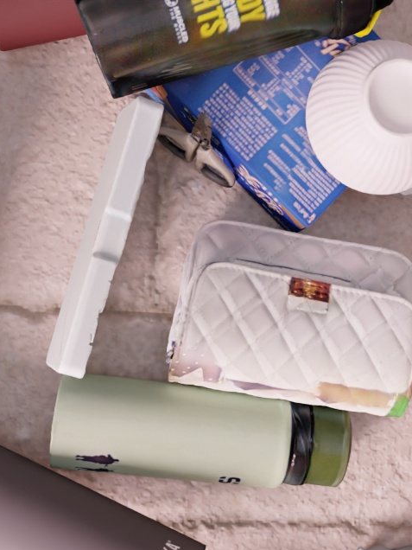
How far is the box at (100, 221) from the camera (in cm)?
58.9
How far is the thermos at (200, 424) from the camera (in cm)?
63.3
